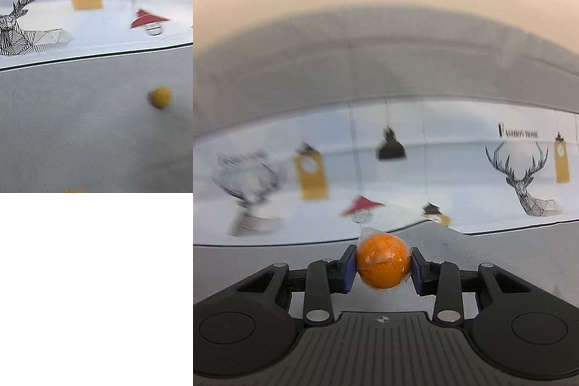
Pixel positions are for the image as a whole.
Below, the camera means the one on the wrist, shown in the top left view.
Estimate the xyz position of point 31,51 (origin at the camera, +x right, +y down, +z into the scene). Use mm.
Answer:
(-99, -71, 393)

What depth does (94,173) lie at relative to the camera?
28.2 centimetres

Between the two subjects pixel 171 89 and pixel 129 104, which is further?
pixel 171 89

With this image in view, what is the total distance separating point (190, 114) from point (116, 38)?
6.95 inches

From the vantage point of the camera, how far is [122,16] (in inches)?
18.64

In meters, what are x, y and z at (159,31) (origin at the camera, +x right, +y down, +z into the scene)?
(0.113, -0.119, 0.456)

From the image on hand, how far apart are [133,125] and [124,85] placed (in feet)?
0.226

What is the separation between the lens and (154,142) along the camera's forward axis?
12.57 inches

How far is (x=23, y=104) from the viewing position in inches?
12.98

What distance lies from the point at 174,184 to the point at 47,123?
0.554ft

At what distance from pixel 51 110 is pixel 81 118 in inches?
1.57

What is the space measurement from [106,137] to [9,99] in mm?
135

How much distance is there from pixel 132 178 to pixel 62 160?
8.2cm

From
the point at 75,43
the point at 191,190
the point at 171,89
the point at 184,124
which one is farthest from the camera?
the point at 75,43

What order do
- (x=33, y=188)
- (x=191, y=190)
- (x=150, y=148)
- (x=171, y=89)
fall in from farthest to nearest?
(x=171, y=89)
(x=150, y=148)
(x=191, y=190)
(x=33, y=188)

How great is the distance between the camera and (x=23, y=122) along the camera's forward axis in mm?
311

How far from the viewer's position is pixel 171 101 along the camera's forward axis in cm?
36.7

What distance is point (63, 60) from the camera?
1.282 feet

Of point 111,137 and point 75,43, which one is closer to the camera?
point 111,137

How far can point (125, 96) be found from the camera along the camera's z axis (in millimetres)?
361

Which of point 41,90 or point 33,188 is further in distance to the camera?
point 41,90

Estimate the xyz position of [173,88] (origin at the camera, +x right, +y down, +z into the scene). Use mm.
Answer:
(117, -15, 385)

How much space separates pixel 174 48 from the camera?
0.439m
